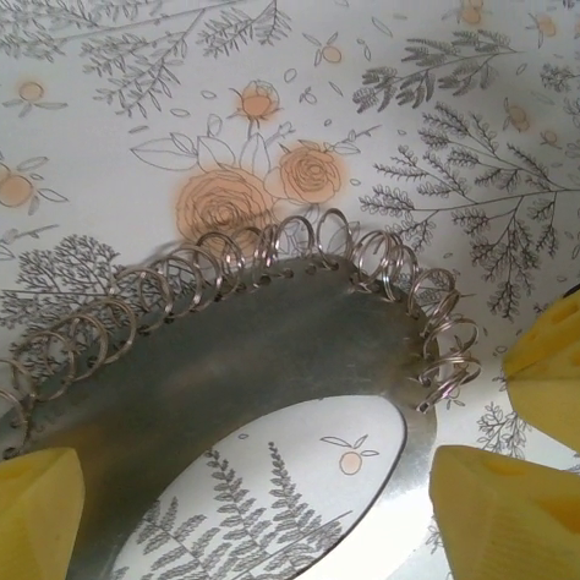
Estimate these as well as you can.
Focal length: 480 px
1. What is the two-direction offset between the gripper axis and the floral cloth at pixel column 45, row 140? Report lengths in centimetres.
left 7.8 / up 4.6
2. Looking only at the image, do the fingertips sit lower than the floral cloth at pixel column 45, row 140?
yes
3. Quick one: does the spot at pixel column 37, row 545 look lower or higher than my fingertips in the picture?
lower
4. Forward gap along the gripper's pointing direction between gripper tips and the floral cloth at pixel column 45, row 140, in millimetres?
117
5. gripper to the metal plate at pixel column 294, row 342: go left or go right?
right
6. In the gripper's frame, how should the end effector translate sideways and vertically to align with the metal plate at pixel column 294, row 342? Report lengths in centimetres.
right 1.5 / down 2.2
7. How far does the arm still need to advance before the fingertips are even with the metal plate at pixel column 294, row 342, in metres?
0.084
